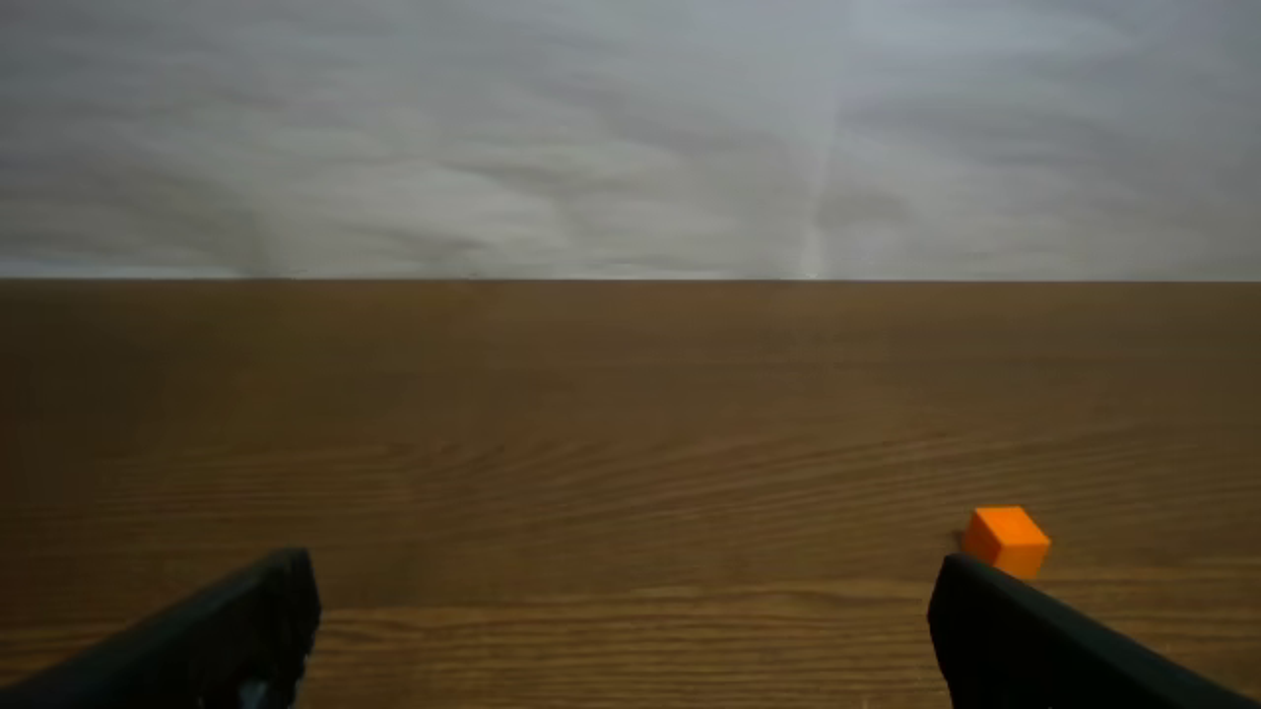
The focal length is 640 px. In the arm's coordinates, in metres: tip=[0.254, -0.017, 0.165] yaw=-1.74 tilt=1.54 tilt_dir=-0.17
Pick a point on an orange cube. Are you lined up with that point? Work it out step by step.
Orange cube: at (1005, 540)
Where the gripper would land if it went straight down: below the picture
Offset right in the picture ~ 0.190 m
Offset up in the picture ~ 0.178 m
Picture right, in the arm's axes = (cos(yaw), sin(yaw)) = (cos(-1.74), sin(-1.74)) = (-0.168, -0.986)
Picture up, in the arm's axes = (-sin(yaw), cos(yaw)) = (0.986, -0.168)
Move = offset right * picture right + offset up * picture up = 0.190 * (-0.168, -0.986) + 0.178 * (0.986, -0.168) = (0.144, -0.217) m
Goal = tip + move = (0.254, -0.017) + (0.144, -0.217) = (0.398, -0.234) m
Length of the move = sqrt(0.144**2 + (-0.217)**2) = 0.260 m
Lined up (within 0.02 m)? 0.260 >= 0.02, so no
